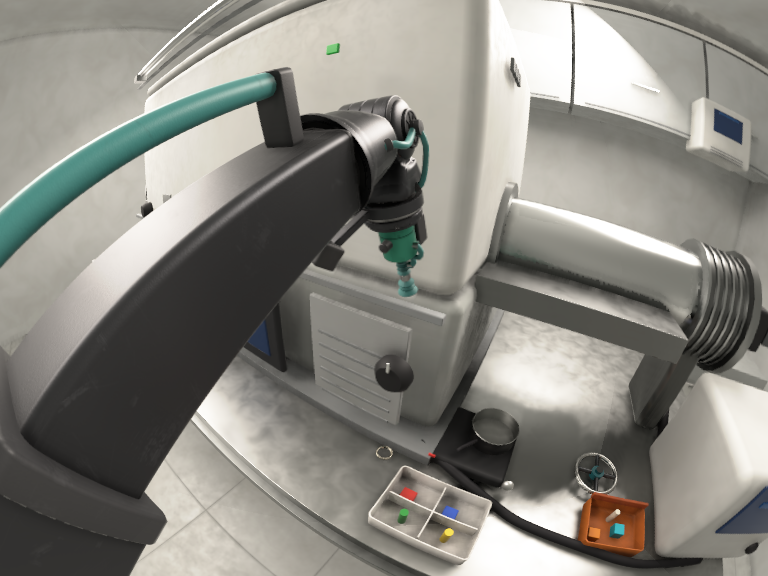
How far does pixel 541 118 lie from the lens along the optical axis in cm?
235.8

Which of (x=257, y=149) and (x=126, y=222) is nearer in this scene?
(x=257, y=149)

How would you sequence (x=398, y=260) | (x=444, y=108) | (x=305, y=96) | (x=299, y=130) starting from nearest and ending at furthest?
(x=299, y=130), (x=398, y=260), (x=444, y=108), (x=305, y=96)

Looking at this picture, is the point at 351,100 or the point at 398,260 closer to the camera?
the point at 398,260

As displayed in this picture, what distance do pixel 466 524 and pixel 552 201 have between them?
295.9cm

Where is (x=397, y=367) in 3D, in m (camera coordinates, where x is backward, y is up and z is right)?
(-0.481, -0.129, 0.022)

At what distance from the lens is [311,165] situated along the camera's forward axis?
0.14 meters

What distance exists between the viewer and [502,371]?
2.952 feet

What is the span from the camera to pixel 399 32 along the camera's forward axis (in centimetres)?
37.8

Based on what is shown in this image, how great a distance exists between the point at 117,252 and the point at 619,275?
80.4 centimetres

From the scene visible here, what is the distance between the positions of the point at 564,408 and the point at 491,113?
80.1 cm

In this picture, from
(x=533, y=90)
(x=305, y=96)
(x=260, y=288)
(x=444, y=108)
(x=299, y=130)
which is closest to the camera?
(x=260, y=288)

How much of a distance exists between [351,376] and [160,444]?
53.6 cm

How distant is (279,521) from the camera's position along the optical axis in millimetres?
1047

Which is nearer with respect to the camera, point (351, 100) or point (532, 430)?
point (351, 100)

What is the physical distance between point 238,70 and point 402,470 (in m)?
1.02

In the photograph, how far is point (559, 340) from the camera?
1.07 metres

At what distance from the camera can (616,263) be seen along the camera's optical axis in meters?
0.56

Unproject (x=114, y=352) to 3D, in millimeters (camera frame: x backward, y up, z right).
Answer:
(-64, -19, -81)

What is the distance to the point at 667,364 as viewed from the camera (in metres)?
0.56

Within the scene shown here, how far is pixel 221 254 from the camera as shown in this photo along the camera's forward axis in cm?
10.2

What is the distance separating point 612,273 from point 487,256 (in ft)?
1.02

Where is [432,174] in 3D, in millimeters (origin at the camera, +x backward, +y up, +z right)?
(-449, 178, 76)
